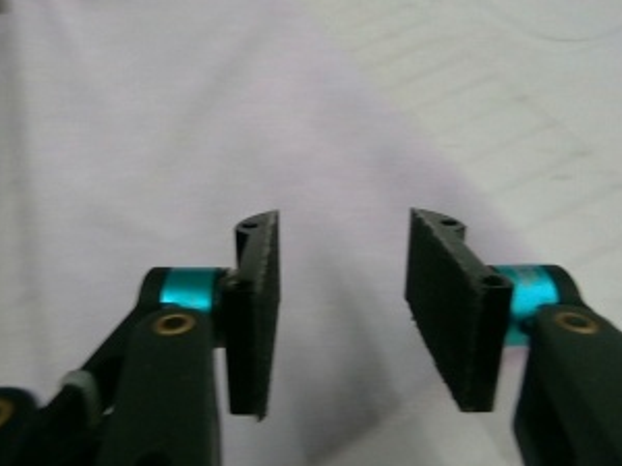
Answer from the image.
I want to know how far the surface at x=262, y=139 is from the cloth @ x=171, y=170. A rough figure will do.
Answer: Approx. 45 mm.
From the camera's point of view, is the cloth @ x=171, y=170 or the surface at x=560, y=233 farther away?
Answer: The cloth @ x=171, y=170.
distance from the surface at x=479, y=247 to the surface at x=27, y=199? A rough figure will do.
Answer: Approx. 204 mm.
